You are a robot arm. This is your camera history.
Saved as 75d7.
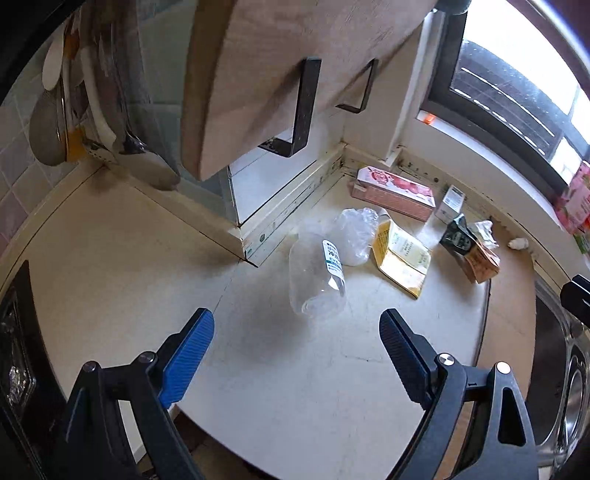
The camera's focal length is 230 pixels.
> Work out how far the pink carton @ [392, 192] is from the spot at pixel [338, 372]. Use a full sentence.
As the crow flies, the pink carton @ [392, 192] to the spot at pixel [338, 372] is 259mm.
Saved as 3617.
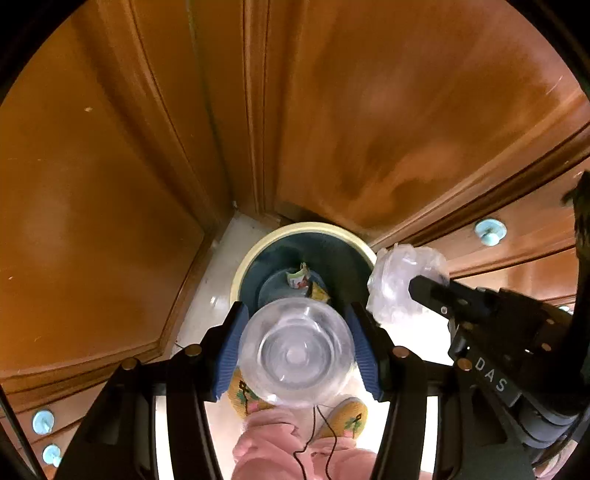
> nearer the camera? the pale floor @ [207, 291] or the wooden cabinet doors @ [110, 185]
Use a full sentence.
Between the pale floor @ [207, 291] and the wooden cabinet doors @ [110, 185], the one that comes first in depth is the wooden cabinet doors.
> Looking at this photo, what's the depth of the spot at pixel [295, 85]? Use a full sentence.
Looking through the camera, the spot at pixel [295, 85] is about 161mm away.
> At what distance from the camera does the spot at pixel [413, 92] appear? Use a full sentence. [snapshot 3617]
The distance from the camera to the spot at pixel [413, 92] is 116mm.
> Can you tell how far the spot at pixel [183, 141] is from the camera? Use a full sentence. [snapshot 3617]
The camera sees the spot at pixel [183, 141] at a depth of 221mm.
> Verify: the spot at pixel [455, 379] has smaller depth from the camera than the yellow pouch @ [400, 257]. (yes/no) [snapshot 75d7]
Yes.
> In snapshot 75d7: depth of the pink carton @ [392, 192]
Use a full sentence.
The range from the camera to the pink carton @ [392, 192] is 313mm.
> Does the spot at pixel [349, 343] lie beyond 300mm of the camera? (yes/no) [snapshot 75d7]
No.
